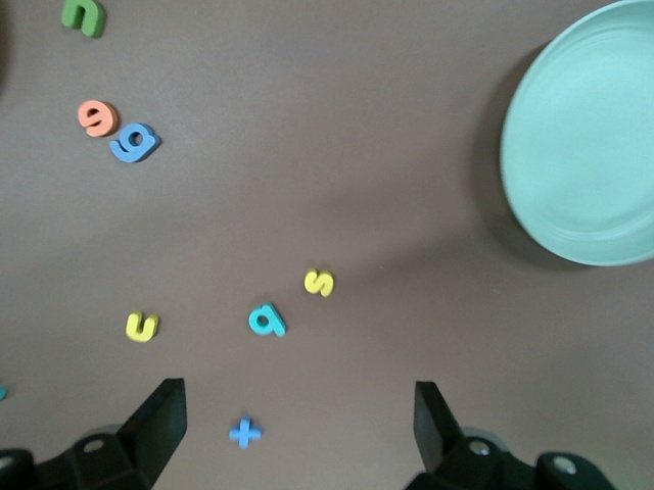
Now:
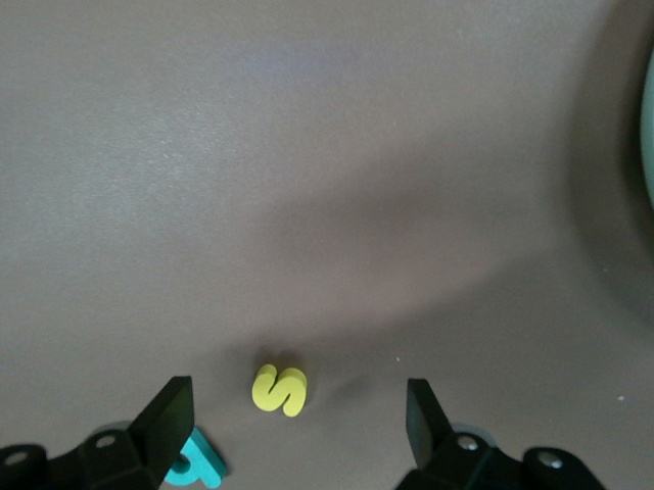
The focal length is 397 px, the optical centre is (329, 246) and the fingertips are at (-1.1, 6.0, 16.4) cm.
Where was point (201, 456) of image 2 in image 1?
[275, 317]
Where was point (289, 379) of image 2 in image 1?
[324, 275]
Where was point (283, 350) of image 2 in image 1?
[321, 260]
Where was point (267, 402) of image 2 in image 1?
[312, 287]
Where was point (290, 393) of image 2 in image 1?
[325, 282]
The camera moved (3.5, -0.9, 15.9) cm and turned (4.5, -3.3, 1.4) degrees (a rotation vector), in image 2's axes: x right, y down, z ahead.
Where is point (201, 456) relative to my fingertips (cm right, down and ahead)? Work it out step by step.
Match in image 1: (275, 317)
Lens distortion: small
Corrected for the turn = (275, 317) rotated by (-4.5, 3.3, -1.4) degrees = (300, 350)
Parallax in y = 350 − 456 = -106 px
Pixels from centre = 350 − 246 = 104 px
Depth = (focal length × move down − pixels from centre × move ahead) / parallax = (397 × (-0.9) − 104 × 15.9) / (-106) = (-357.3 − 1653.6) / (-106) = -2010.9 / (-106) = 19.0 cm
Right of the camera ≈ -6.2 cm
Down from the camera ≈ 10.2 cm
Offset = (right, down, depth) − fingertips = (-6.2, 10.2, 19.0) − (-1.1, 6.0, 16.4) = (-5.1, 4.2, 2.6) cm
Between the fingers? no
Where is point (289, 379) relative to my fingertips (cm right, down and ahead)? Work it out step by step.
Match in image 1: (324, 275)
Lens distortion: small
Corrected for the turn = (324, 275) rotated by (-4.5, 3.3, -1.4) degrees = (348, 306)
Parallax in y = 306 − 379 = -73 px
Pixels from centre = 306 − 246 = 60 px
Depth = (focal length × move down − pixels from centre × move ahead) / parallax = (397 × (-0.9) − 60 × 15.9) / (-73) = (-357.3 − 954) / (-73) = -1311.3 / (-73) = 18.0 cm
Right of the camera = (x − centre x) × depth / focal length = (289 − 329) × 18.0 / 397 = -1.8 cm
Down from the camera = (y − centre y) × depth / focal length = (379 − 246) × 18.0 / 397 = 6.0 cm
Offset = (right, down, depth) − fingertips = (-1.8, 6.0, 18.0) − (-1.1, 6.0, 16.4) = (-0.7, 0.0, 1.6) cm
Between the fingers? no
